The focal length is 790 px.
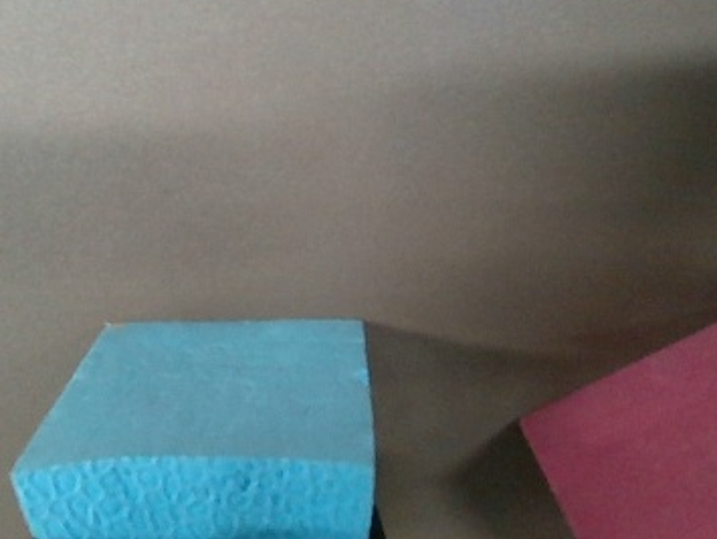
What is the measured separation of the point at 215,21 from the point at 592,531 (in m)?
0.120

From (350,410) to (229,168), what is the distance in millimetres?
59

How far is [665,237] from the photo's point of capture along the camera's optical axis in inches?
6.81

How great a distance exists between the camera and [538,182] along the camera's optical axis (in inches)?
6.61

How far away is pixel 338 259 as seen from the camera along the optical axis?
171mm

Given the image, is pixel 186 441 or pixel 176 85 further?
pixel 176 85

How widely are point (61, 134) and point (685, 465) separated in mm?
138

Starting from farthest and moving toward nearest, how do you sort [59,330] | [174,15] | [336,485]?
[59,330] → [174,15] → [336,485]

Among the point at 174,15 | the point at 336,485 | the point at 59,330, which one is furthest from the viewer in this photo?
the point at 59,330

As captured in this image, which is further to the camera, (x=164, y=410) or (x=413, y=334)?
(x=413, y=334)

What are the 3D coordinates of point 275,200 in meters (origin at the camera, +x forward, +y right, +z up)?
(0.166, -0.018, 0.015)

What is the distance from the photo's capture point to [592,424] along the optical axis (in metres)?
0.172

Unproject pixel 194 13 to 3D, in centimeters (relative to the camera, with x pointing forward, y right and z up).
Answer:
(15.3, -3.3, 5.1)

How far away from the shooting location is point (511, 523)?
195 mm

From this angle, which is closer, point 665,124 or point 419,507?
point 665,124

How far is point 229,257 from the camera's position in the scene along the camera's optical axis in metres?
0.170

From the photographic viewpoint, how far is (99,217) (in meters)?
0.166

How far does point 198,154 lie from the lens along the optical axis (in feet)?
0.533

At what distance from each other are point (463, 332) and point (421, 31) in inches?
2.57

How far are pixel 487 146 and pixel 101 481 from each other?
0.327 ft

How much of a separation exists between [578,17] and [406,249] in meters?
0.057

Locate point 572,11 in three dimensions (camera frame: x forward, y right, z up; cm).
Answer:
(15.7, 4.1, 5.0)

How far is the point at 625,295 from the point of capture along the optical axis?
177mm
